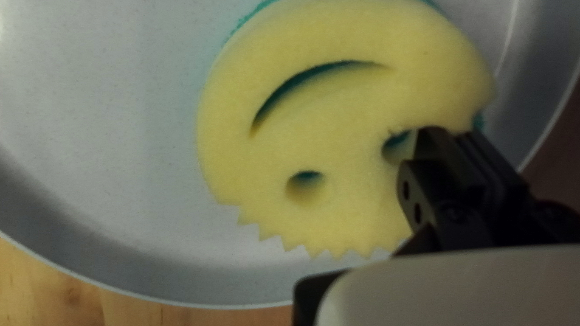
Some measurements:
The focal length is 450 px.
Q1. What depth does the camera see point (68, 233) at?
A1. 20.0 centimeters

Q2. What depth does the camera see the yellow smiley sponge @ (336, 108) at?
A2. 14.5 centimeters

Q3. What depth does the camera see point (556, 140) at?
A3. 21.5 centimeters

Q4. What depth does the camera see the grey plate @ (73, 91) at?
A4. 17.6 centimeters

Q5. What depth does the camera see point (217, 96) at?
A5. 14.2 centimeters

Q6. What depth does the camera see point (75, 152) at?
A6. 18.9 centimeters

